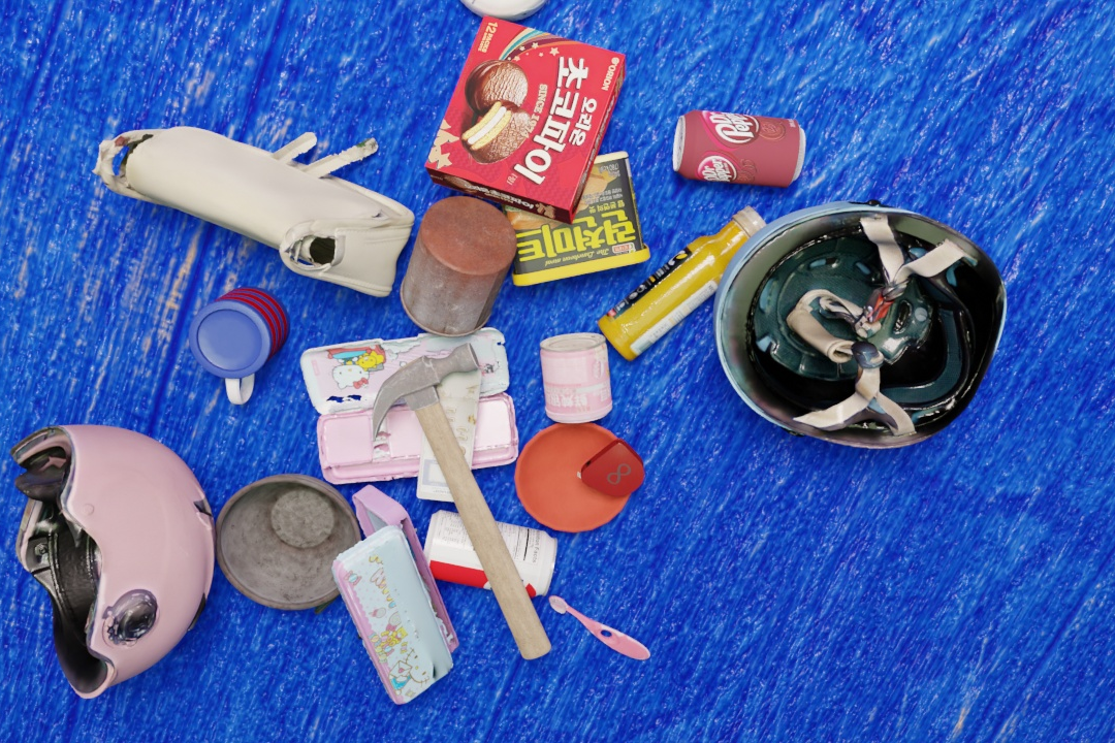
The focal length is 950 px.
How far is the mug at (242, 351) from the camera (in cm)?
91.4
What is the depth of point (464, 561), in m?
0.95
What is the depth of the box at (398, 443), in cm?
95.2
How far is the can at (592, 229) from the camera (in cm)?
89.6
